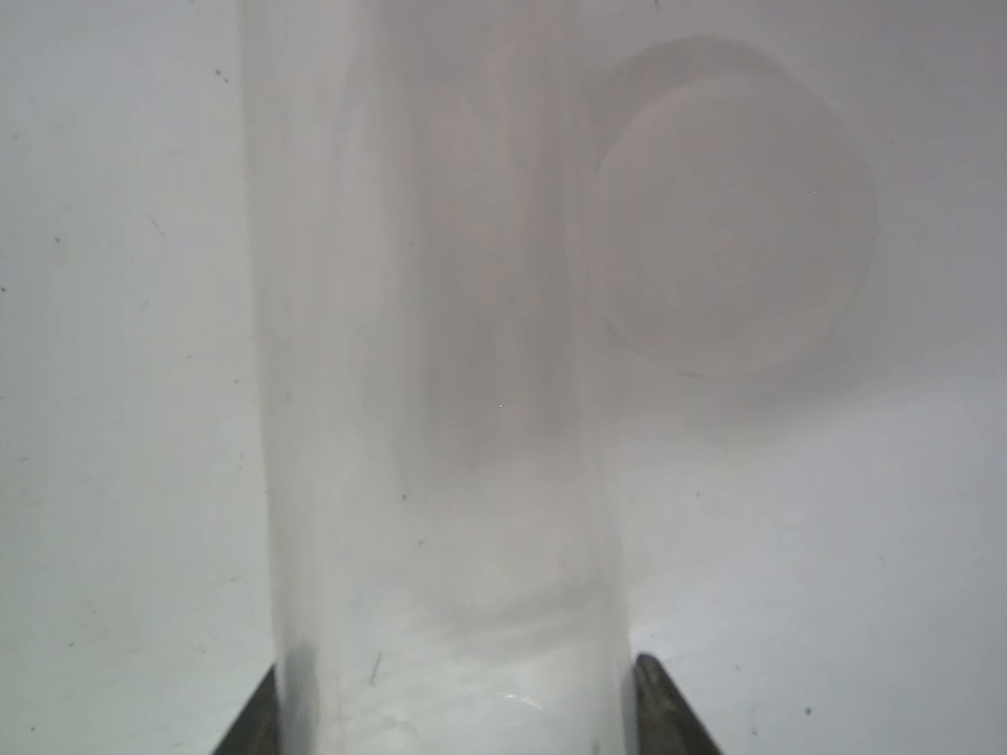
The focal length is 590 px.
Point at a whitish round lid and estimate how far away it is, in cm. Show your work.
Position in the image: (733, 222)
Edges: (592, 203), (877, 215)
Span in pixels = √((877 − 592)² + (215 − 203)²) = 285 px
True span ≈ 6.0 cm
Depth = focal length × true span / span in pixels = 590 × 6.0 / 285 = 12.4 cm
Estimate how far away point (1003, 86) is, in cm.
12.1
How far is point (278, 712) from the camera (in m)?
0.08
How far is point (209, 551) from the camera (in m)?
0.14
